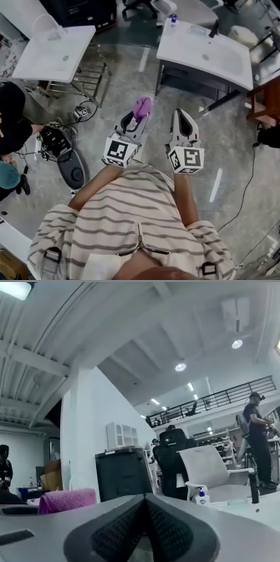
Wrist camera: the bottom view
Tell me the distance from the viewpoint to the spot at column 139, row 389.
6942 mm
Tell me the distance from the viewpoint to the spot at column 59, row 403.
2763 mm
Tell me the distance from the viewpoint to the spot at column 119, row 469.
1369 mm
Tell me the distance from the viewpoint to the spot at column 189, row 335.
4660 mm
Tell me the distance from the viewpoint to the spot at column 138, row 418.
4490 mm
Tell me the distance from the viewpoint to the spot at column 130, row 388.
7016 mm
